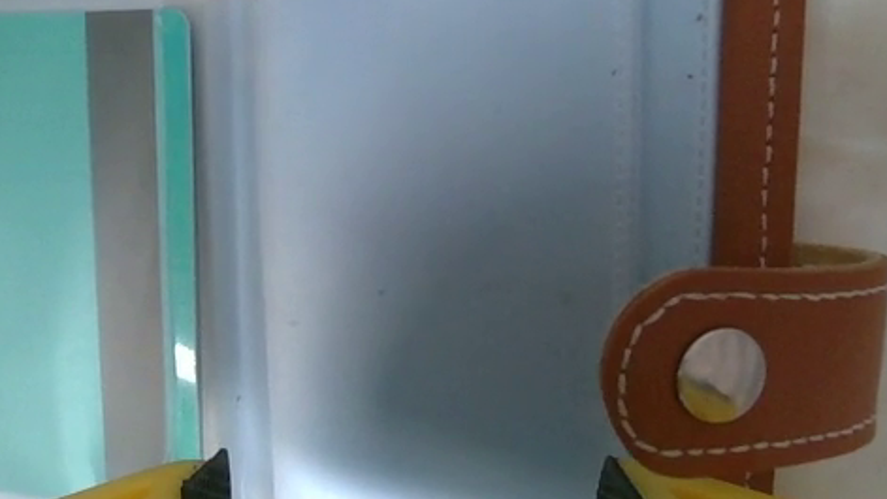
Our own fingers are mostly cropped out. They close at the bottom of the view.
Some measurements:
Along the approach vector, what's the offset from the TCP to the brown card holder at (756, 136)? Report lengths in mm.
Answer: 24 mm.
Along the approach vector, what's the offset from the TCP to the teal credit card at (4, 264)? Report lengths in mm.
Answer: 45 mm.
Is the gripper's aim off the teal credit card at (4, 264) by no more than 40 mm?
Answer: No.
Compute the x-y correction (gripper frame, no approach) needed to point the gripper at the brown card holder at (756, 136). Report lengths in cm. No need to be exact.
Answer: 5 cm right, then 4 cm up.
